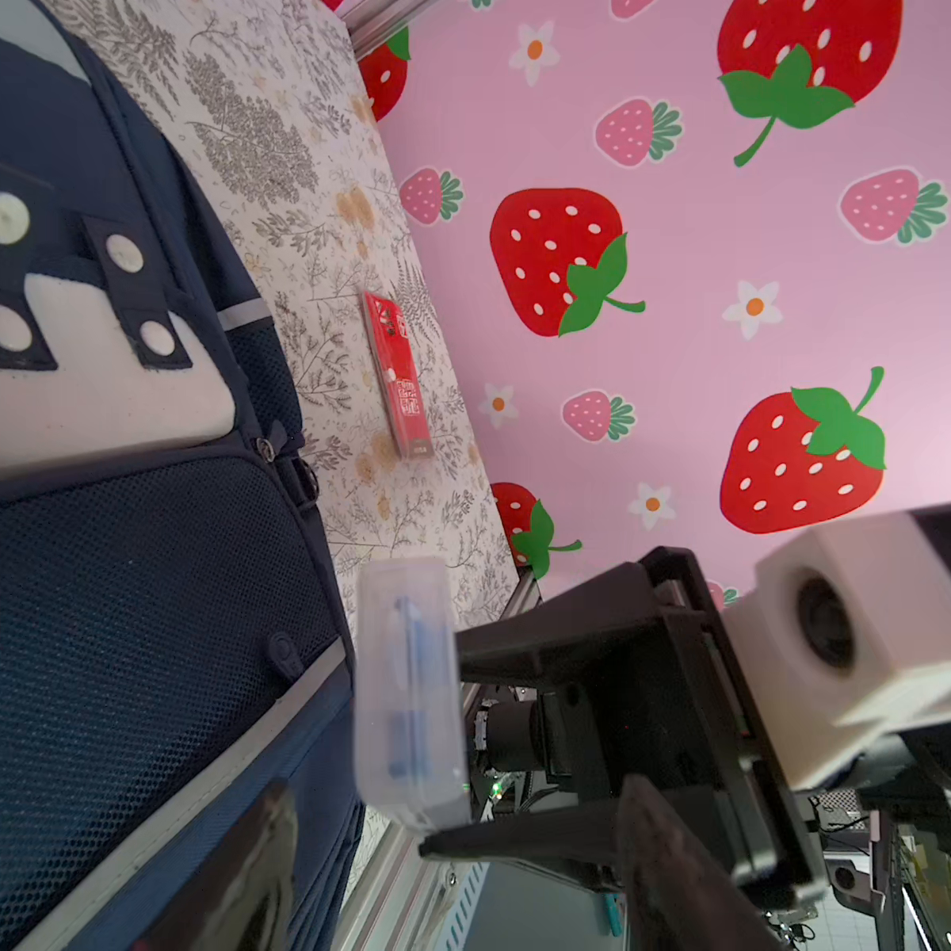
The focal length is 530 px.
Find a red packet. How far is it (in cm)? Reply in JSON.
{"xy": [384, 318], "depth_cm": 55.7}
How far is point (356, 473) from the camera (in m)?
0.461
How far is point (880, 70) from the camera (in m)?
0.540
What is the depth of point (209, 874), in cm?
7.2
